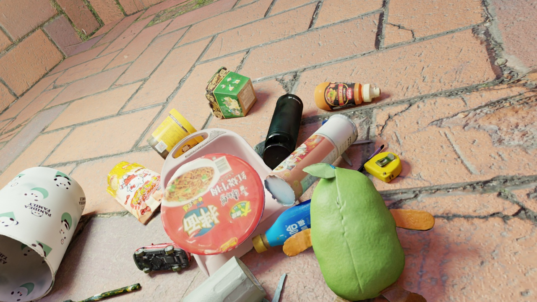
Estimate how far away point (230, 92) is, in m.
1.041
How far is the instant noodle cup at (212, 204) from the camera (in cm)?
71.5
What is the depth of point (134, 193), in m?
0.943
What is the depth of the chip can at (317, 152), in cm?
72.2
